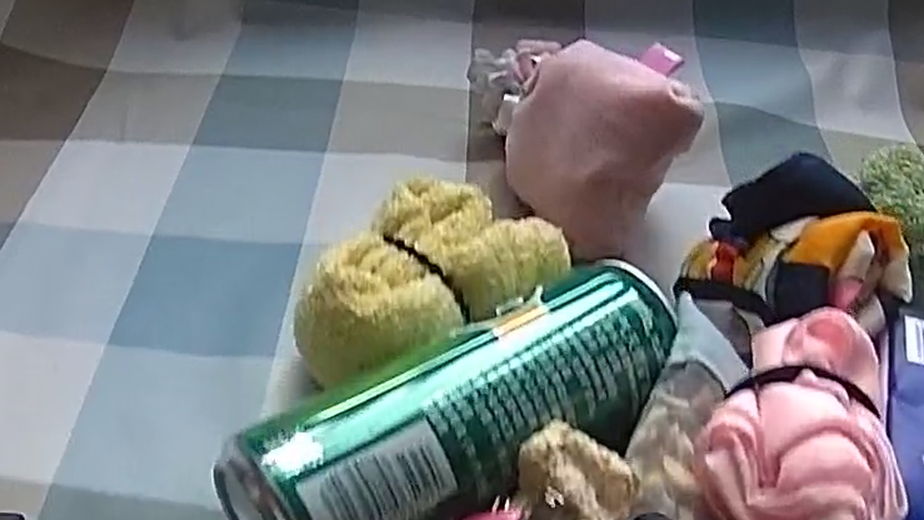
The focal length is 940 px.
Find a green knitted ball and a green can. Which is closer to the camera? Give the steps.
Green knitted ball: at (922, 213), depth ≈ 31.5 cm
Green can: at (453, 431), depth ≈ 24.0 cm
Comparison: 24.0 < 31.5
Closer to the camera: green can
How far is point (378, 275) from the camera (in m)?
0.288
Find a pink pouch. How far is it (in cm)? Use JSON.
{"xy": [590, 144], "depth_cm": 33.2}
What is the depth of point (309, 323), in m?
0.286
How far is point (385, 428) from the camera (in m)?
0.237
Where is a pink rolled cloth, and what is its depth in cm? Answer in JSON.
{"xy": [803, 456], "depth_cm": 20.2}
